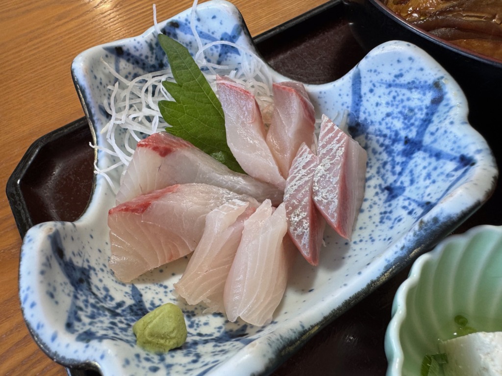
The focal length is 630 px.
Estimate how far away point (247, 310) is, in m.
0.239
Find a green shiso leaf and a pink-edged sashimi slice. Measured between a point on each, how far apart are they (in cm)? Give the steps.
Green shiso leaf: at (193, 106), depth ≈ 28.7 cm
Pink-edged sashimi slice: at (185, 169), depth ≈ 27.0 cm
Offset across the image ≈ 3.0 cm
Depth offset = 28.7 - 27.0 = 1.7 cm
Total distance = sqrt(offset across the image^2 + depth offset^2) = sqrt(3.0^2 + 1.7^2) = 3.4 cm
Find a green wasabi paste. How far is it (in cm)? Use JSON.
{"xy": [161, 329], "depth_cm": 23.3}
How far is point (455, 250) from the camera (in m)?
0.235
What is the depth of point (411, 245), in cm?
22.6
